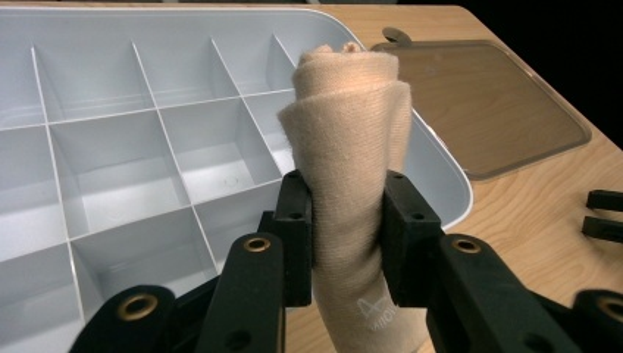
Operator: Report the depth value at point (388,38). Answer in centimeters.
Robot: 47.4 centimeters
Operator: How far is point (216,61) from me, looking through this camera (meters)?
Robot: 0.275 meters
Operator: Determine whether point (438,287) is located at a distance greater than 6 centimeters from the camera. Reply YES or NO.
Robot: YES
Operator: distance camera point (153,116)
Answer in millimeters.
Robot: 220 millimeters
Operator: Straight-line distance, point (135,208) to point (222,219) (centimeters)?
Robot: 6.7 centimeters
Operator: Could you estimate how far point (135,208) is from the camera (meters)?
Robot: 0.231 meters
